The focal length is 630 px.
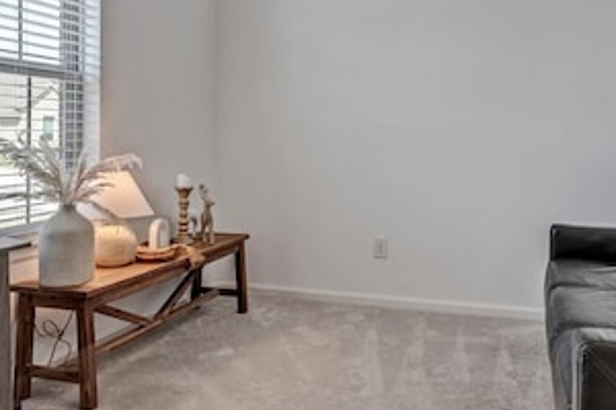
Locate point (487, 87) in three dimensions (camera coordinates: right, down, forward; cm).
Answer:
(104, -68, 354)

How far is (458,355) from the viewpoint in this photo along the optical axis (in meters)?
3.00

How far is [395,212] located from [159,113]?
1486 millimetres

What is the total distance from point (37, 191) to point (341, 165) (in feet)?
5.86

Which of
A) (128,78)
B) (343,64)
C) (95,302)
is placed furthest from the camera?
(343,64)

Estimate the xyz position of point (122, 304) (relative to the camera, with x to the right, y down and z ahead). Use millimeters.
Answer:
(-946, 495, 3354)

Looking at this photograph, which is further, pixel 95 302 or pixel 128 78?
pixel 128 78

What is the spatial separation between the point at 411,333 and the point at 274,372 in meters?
0.86

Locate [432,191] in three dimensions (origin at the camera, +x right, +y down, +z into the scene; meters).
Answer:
(0.74, -0.09, 3.72)

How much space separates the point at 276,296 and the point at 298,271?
0.67ft

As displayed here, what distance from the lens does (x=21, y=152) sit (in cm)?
236

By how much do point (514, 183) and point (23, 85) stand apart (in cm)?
255

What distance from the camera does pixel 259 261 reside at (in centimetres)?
413

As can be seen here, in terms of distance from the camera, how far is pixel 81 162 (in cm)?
245

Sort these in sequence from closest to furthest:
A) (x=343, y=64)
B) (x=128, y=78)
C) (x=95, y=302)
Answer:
(x=95, y=302) → (x=128, y=78) → (x=343, y=64)

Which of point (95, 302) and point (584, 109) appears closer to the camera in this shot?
point (95, 302)

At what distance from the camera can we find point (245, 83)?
404 centimetres

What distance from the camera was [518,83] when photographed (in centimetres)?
348

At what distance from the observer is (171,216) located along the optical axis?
11.9 feet

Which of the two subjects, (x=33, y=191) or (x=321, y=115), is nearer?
(x=33, y=191)

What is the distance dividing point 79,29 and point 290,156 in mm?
1528

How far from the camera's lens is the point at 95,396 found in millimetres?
2470

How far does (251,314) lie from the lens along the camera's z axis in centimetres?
365
